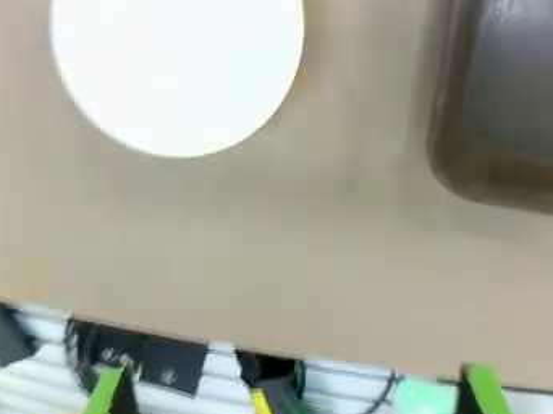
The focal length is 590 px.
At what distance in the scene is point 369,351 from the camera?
0.355 m

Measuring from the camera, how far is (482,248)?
31.7cm

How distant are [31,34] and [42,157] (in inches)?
2.89

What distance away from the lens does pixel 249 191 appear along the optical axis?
0.322 meters

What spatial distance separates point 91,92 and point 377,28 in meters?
0.141

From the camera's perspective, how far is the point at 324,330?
353 mm

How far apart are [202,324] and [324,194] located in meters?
0.118

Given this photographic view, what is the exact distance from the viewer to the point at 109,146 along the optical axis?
32.2cm

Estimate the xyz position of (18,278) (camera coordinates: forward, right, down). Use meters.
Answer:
(0.370, -0.175, 0.048)

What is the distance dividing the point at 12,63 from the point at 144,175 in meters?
0.103

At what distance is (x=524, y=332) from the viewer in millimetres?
335

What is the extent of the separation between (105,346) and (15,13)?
351 millimetres

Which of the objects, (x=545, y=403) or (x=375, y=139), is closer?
(x=375, y=139)

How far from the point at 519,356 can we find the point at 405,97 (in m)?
0.183

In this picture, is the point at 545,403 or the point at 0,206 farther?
the point at 545,403

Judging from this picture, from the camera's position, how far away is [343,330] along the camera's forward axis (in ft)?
1.151

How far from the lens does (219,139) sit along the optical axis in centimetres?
25.8

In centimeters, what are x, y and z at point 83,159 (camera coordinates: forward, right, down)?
(32.8, -11.2, -2.8)

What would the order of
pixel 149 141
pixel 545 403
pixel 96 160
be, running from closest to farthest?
1. pixel 149 141
2. pixel 96 160
3. pixel 545 403

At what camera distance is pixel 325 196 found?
0.317 m

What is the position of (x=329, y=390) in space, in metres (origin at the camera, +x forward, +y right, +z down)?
(0.557, 0.051, 0.180)

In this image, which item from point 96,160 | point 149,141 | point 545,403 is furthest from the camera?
point 545,403
